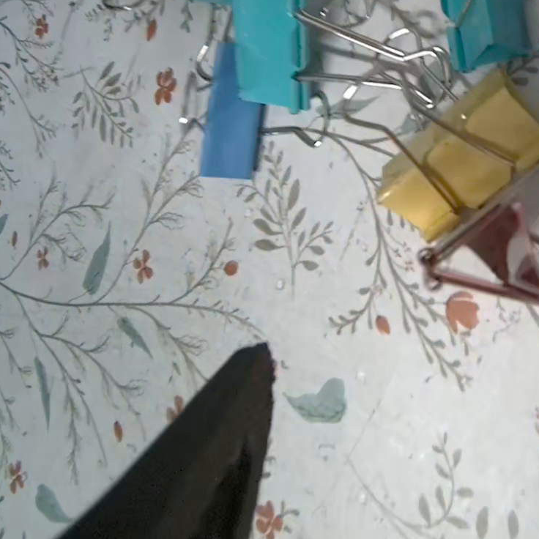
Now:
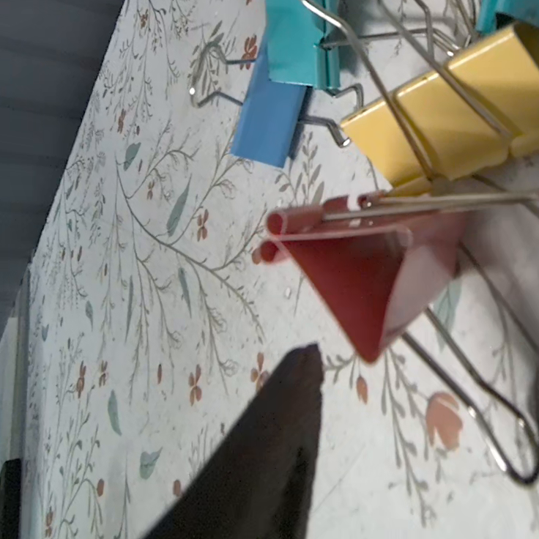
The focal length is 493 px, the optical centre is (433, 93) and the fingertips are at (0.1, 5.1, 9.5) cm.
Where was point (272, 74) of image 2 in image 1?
[242, 94]
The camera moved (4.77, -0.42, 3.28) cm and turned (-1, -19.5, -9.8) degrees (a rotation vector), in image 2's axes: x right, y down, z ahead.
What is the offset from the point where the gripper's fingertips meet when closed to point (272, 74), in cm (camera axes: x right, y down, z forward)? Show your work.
In image 1: (242, 94)
Lens distortion: small
Without the rotation = (242, 94) rotated by (1, 19.5, 9.8) degrees = (421, 69)
Shift in x = 421 - 272 = 149 px
Pixels from centre = 421 - 433 = -12 px
Depth = (focal length * move right - pixels from centre * move ahead) / shift = (493 * 4.77 - (-12) * 3.28) / 149 = (2351.61 - (-39.36)) / 149 = 2390.97 / 149 = 16.0 cm
Right of the camera = (x - centre x) * depth / focal length = (272 - 433) * 16.0 / 493 = -5.2 cm
Down from the camera = (y - centre y) * depth / focal length = (74 - 93) * 16.0 / 493 = -0.6 cm
Offset = (right, down, depth) - fingertips = (-5.2, -0.6, 16.0) - (0.1, 5.1, 9.5) = (-5.3, -5.7, 6.5) cm
Between the fingers? no
